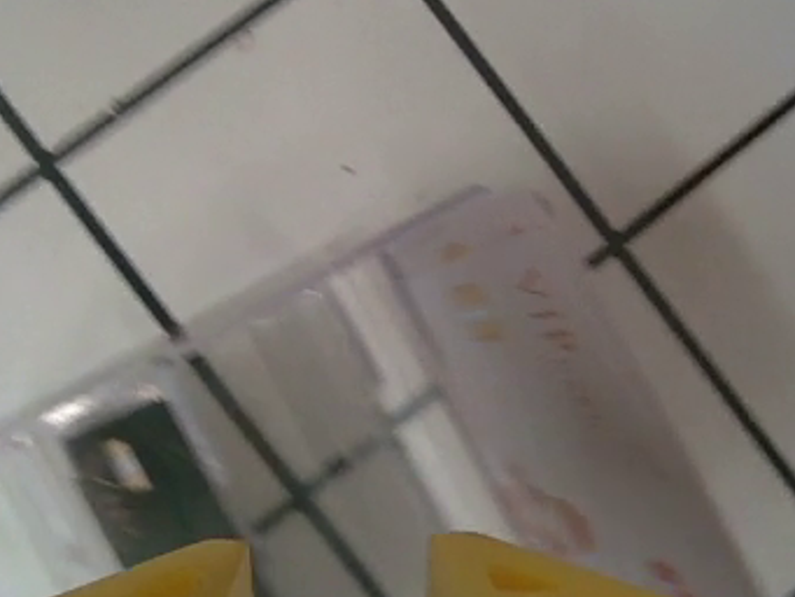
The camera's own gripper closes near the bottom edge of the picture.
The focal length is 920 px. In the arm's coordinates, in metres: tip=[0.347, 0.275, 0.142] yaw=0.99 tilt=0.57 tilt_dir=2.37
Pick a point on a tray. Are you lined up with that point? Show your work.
Tray: at (273, 329)
Spot straight below the gripper: (269, 441)
Error right in the picture ≈ 0.002 m
Error up in the picture ≈ 0.026 m
Picture right, in the arm's axes = (cos(yaw), sin(yaw)) = (cos(0.99), sin(0.99)) = (0.549, 0.836)
Picture up, in the arm's axes = (-sin(yaw), cos(yaw)) = (-0.836, 0.549)
Move = error right * picture right + error up * picture up = 0.002 * (0.549, 0.836) + 0.026 * (-0.836, 0.549) = (-0.021, 0.016) m
New position = tip + move = (0.347, 0.275) + (-0.021, 0.016) = (0.326, 0.291) m
Length of the move = sqrt((-0.021)^2 + 0.016^2) = 0.026 m
Lined up (within 0.02 m)? 0.026 >= 0.02, so no
